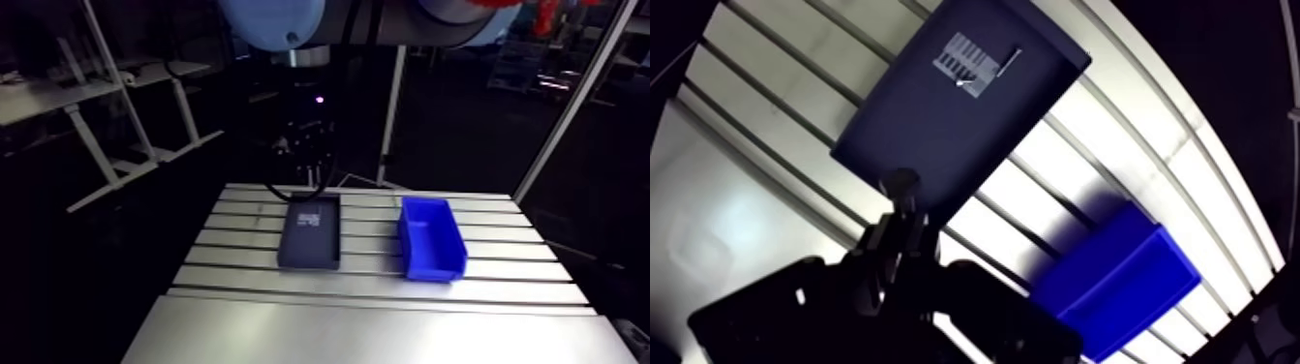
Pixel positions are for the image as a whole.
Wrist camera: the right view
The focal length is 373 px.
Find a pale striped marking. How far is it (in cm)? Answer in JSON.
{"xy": [965, 60], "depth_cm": 30.6}
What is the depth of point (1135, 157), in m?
0.352
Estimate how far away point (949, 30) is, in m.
0.295
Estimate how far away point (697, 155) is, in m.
0.321
